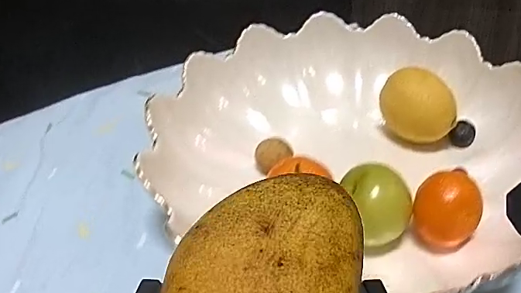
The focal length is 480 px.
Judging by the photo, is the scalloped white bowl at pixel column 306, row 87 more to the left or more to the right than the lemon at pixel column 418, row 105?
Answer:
left
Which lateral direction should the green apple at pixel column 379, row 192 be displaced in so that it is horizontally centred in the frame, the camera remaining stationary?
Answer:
left
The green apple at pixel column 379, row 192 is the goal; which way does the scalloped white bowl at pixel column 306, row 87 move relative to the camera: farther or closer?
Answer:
closer
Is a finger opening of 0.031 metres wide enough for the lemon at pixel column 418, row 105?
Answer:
no
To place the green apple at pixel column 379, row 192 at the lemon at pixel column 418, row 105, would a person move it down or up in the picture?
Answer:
up
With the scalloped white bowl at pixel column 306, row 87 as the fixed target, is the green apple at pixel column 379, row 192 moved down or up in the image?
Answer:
up
